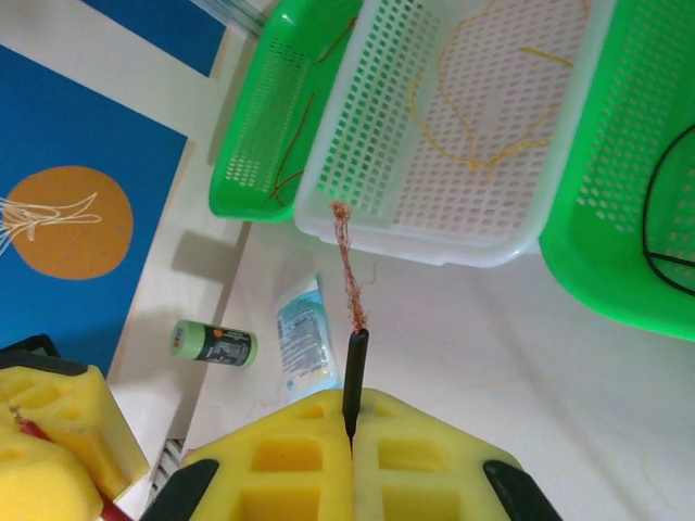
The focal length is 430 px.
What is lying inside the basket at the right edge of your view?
A black wire
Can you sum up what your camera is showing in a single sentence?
My yellow gripper is holding a black-insulated wire with frayed copper strands above a white surface, with green and white baskets holding wires nearby.
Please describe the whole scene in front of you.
I'm holding a dark wire with bare, frayed copper strands between yellow fingers. Beyond it are a white perforated basket with yellow wires and green baskets on either side with red and black wires. A small green cylinder and a blue and white packet lie on the white surface, and blue panels are on the left, one with an orange circle and white strands.
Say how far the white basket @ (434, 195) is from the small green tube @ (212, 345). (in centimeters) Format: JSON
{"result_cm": 34.1}
